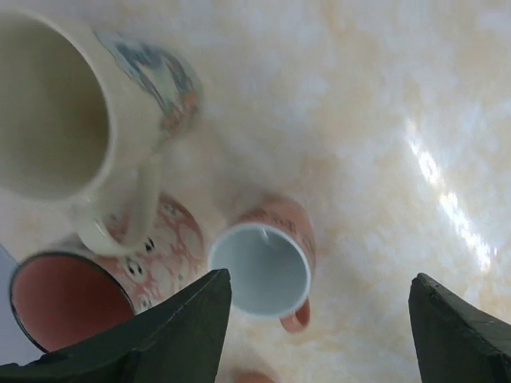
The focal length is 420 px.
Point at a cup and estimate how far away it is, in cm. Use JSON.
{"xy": [67, 98], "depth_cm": 27.8}
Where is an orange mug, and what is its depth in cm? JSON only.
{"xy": [262, 249], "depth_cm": 26.6}
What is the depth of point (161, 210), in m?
0.33
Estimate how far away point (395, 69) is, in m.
0.29
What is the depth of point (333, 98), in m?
0.30
